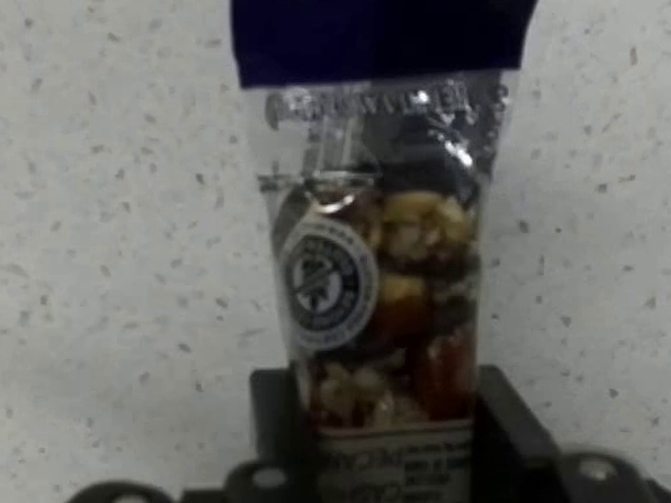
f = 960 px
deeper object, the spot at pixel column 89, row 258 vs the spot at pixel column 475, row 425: The spot at pixel column 89, row 258
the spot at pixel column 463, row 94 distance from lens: 14.3 cm
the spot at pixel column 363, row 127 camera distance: 14.2 cm
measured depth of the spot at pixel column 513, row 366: 25.4 cm
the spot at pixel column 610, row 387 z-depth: 25.9 cm
